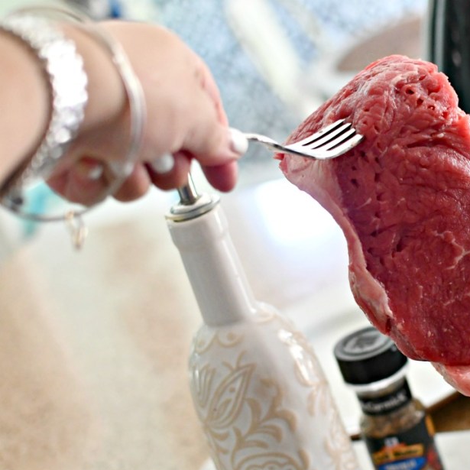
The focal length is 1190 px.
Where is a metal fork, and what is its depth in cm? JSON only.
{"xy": [305, 146], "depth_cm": 58.4}
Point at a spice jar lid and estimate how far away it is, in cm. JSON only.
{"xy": [367, 357], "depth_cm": 73.7}
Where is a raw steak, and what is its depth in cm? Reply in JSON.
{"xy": [426, 229], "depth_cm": 61.6}
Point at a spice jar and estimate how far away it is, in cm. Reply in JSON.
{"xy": [390, 417], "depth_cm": 75.9}
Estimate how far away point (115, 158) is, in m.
0.522
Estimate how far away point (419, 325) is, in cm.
62.2
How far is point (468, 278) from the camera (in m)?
0.620
